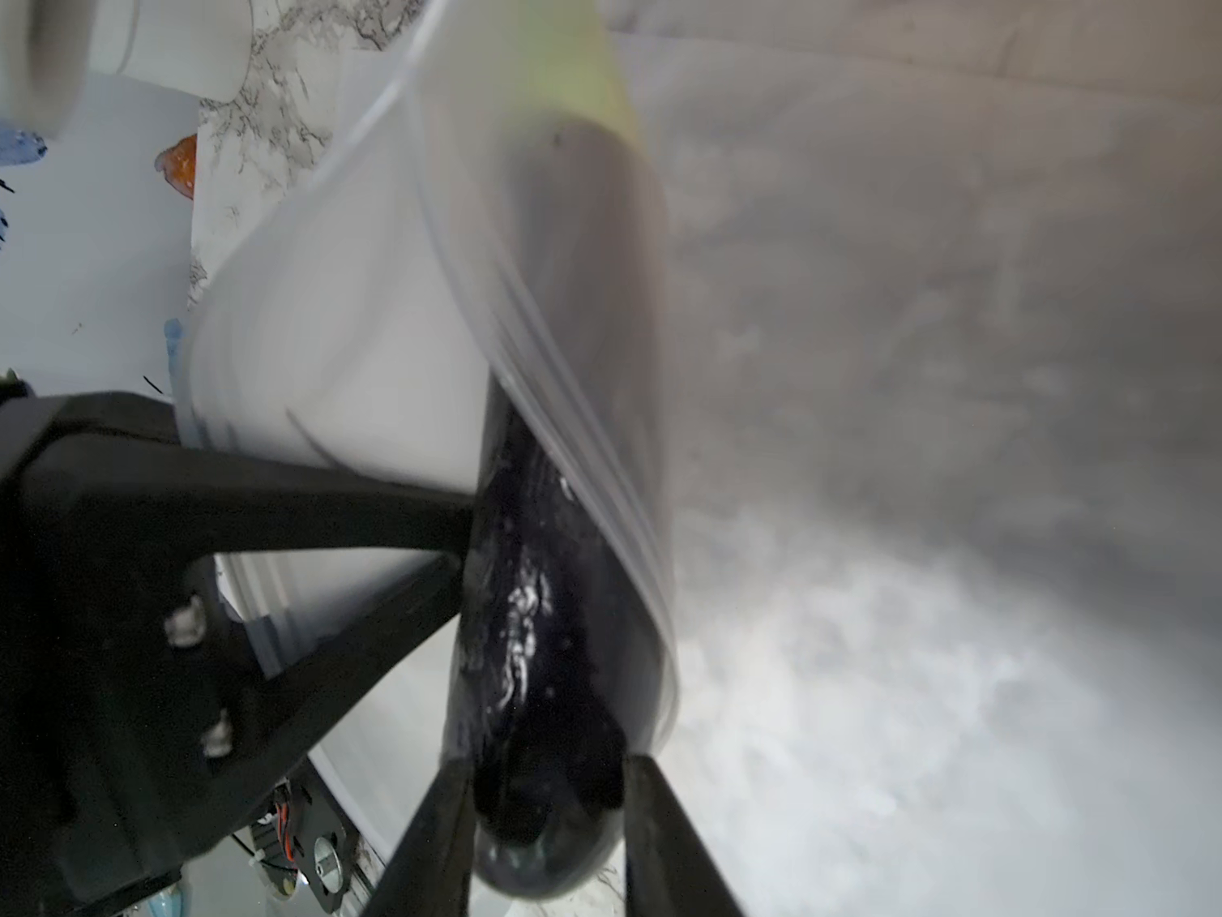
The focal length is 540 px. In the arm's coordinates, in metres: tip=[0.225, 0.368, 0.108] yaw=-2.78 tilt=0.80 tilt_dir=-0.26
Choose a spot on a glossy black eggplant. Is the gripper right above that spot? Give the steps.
Glossy black eggplant: pixel (557, 660)
Where the gripper would land: (535, 793)
Error right in the image ≈ 0.006 m
Error up in the image ≈ 0.024 m
Image right, in the arm's axes = (cos(yaw), sin(yaw)) = (cos(-2.78), sin(-2.78)) = (-0.935, -0.354)
Image up, in the arm's axes = (-sin(yaw), cos(yaw)) = (0.354, -0.935)
Move = error right × image right + error up × image up = 0.006 × (-0.935, -0.354) + 0.024 × (0.354, -0.935) = (0.003, -0.025) m
New position = tip + move = (0.225, 0.368) + (0.003, -0.025) = (0.228, 0.343) m
Length of the move = √(0.003² + (-0.025)²) = 0.025 m
Lined up (within 0.02 m)? 0.025 ≥ 0.02, so no
